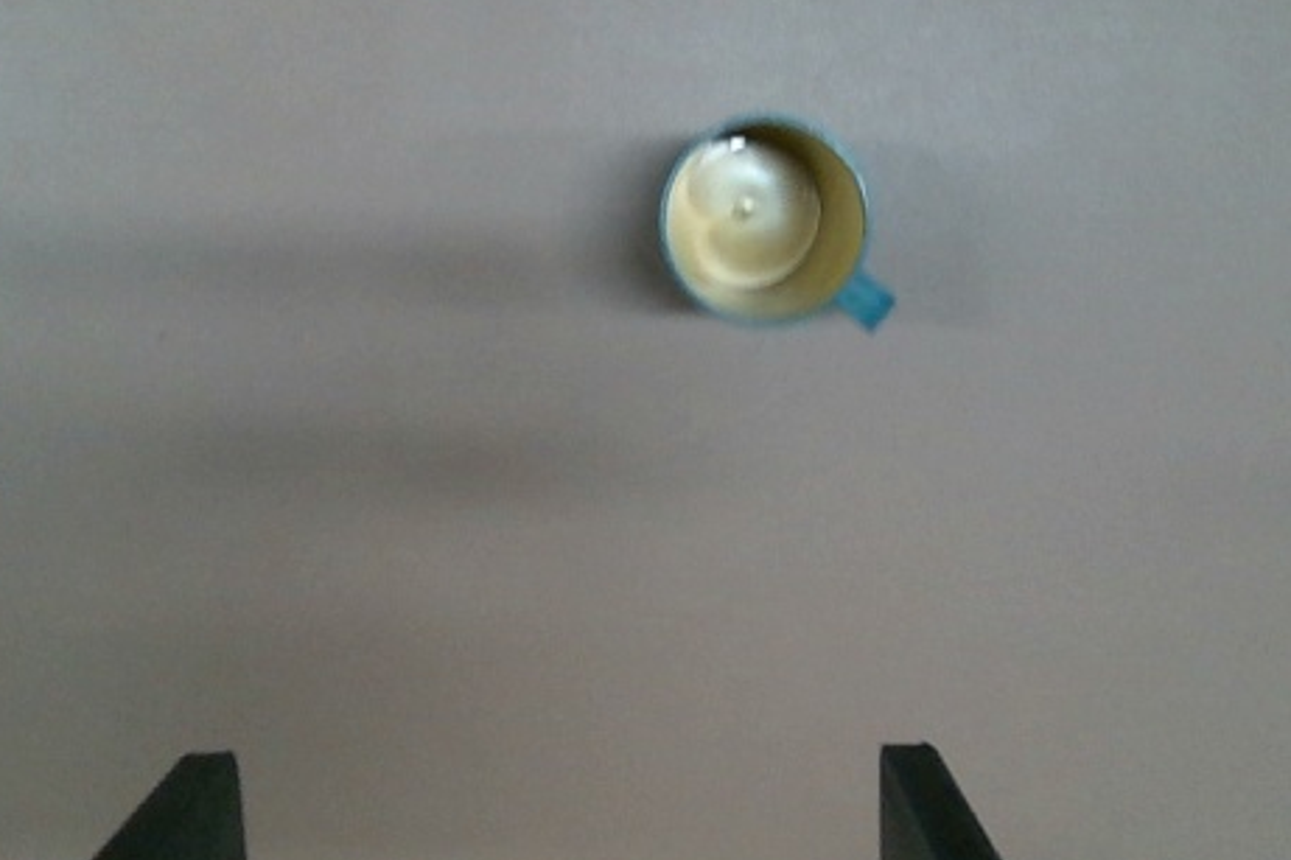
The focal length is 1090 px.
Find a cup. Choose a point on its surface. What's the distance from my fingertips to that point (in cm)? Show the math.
Where the fingertips would meet: pixel (565, 763), depth ≈ 16.4 cm
Cup: pixel (763, 203), depth ≈ 50.7 cm
Forward = object depth − fingertip depth = 50.7 − 16.4 = 34.3 cm
Right of the fingertips ≈ 7.0 cm
Down from the fingertips ≈ -13.7 cm
Total distance = √(forward² + right² + down²) = √(34.3² + 7.0² + (-13.7)²) = 37.6 cm
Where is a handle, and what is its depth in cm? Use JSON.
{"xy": [863, 295], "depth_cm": 49.4}
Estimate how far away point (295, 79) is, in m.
0.500
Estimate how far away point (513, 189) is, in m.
0.508
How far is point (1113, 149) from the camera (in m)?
0.500
